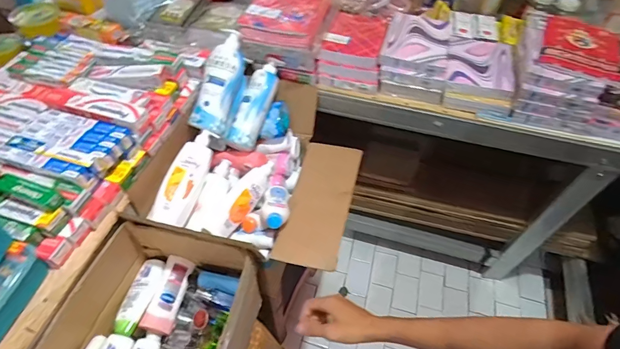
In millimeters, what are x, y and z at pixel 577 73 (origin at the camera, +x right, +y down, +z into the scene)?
(621, -234, 851)

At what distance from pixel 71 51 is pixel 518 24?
1282mm

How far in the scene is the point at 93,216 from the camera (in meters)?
0.691

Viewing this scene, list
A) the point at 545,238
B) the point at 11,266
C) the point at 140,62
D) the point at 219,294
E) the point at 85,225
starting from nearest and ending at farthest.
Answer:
the point at 11,266
the point at 85,225
the point at 219,294
the point at 140,62
the point at 545,238

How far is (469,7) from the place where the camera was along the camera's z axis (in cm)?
122.3

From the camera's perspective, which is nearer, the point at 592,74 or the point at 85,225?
the point at 85,225

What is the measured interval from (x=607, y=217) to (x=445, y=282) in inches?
24.76

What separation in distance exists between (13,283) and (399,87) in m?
0.889

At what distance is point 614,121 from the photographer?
864mm

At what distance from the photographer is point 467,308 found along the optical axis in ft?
4.651

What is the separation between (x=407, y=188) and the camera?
1.278m

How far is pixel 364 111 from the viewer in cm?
99.4

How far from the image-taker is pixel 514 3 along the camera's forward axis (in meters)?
1.128

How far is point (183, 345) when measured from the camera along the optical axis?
2.375 ft

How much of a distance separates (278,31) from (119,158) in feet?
1.526

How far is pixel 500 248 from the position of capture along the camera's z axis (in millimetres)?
1357

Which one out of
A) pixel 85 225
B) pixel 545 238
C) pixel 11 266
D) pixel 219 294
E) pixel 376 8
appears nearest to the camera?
pixel 11 266

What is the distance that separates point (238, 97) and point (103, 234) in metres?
0.437

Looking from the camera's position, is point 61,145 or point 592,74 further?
point 592,74

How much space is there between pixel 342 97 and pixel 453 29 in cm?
40.4

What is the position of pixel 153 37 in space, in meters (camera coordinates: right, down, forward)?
(-0.409, -0.357, 0.954)

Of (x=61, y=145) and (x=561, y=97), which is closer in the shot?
(x=61, y=145)

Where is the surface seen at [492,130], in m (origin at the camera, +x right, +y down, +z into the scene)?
(0.465, -0.111, 0.931)
